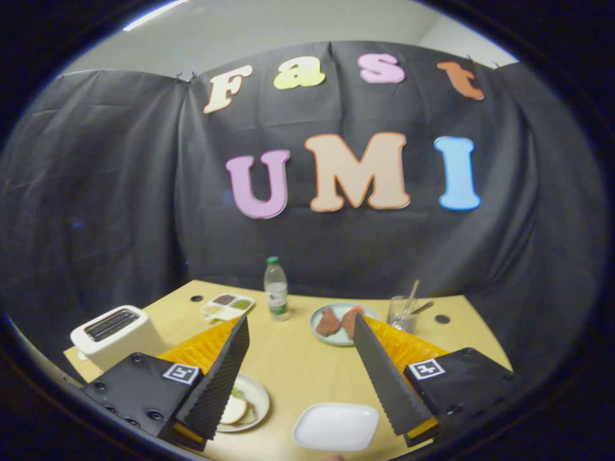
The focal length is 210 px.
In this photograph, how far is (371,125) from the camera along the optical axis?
642mm

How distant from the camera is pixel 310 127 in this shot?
70.2 cm

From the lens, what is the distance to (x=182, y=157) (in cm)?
88.5

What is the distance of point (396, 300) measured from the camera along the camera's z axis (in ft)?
1.738

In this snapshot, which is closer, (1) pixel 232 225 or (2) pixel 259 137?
(2) pixel 259 137

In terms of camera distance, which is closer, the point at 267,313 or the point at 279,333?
the point at 279,333

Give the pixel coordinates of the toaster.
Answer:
(113,334)

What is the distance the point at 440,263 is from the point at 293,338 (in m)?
0.597

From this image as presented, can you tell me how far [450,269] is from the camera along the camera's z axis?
2.194 ft

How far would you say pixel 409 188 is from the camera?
65.9cm

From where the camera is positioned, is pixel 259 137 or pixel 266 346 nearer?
pixel 266 346

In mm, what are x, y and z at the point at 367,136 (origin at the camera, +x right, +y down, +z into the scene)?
(208, -376, 655)

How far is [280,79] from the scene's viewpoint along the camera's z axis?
683 mm

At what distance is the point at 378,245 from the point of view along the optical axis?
73.1 cm

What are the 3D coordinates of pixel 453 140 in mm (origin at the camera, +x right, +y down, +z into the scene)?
(531, -382, 567)

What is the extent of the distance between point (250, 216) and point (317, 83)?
694mm

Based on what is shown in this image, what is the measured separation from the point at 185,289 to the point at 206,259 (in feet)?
0.747

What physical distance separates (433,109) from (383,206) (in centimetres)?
49.8

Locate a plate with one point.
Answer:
(259, 402)

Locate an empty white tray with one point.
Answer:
(336,426)
